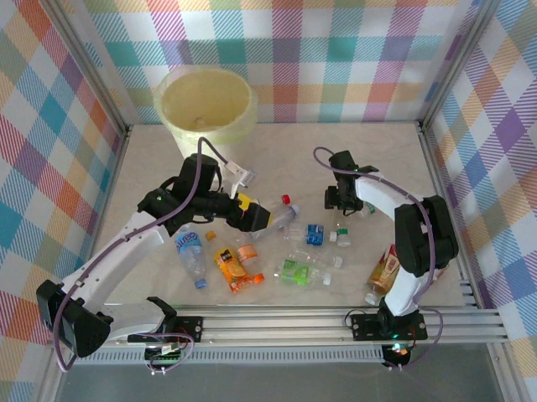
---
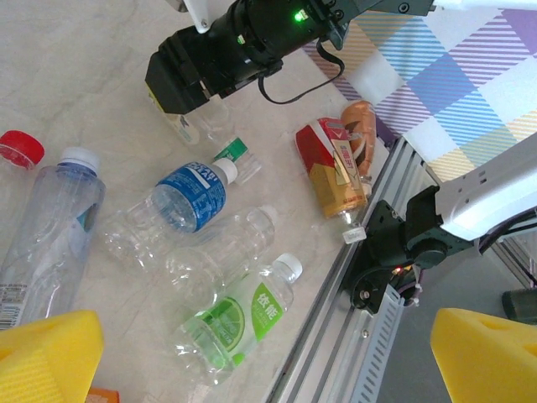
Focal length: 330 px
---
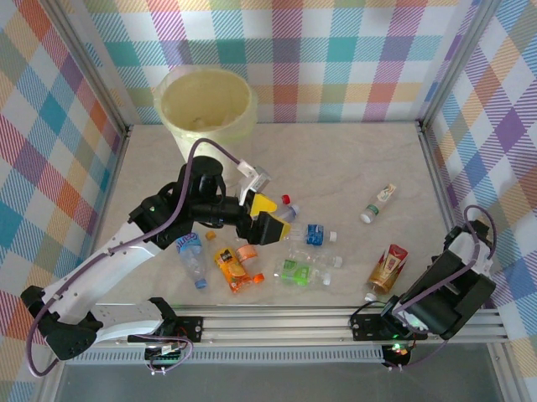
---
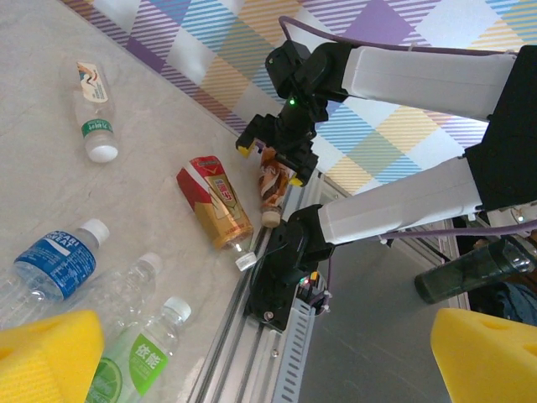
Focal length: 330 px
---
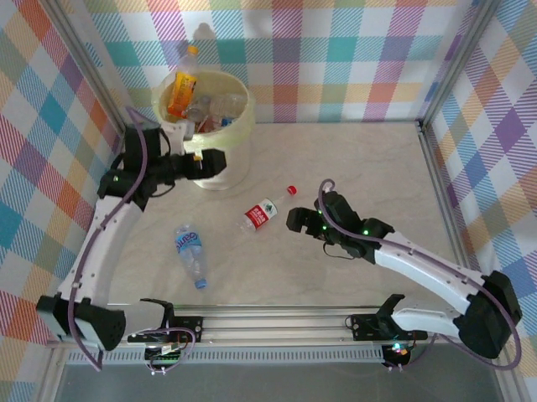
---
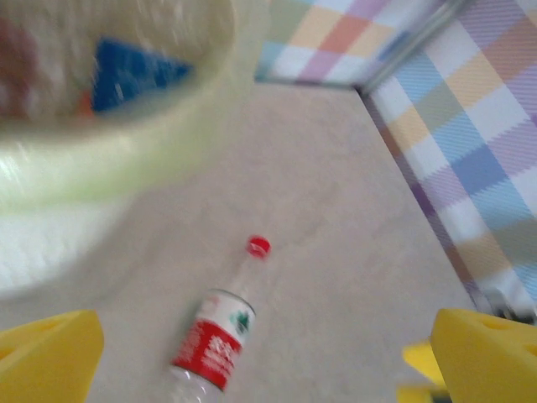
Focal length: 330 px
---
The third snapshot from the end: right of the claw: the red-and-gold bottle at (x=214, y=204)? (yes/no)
no
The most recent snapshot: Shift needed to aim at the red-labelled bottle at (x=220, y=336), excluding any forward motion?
left by 1.8 in, down by 8.1 in
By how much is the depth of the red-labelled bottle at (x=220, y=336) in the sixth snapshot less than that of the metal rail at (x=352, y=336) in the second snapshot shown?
3.8 in
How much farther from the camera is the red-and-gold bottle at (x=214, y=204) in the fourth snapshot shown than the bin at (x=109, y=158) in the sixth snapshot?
13.6 in
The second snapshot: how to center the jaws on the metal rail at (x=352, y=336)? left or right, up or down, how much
right by 4.7 in, down by 11.2 in
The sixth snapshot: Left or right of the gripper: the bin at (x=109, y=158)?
left
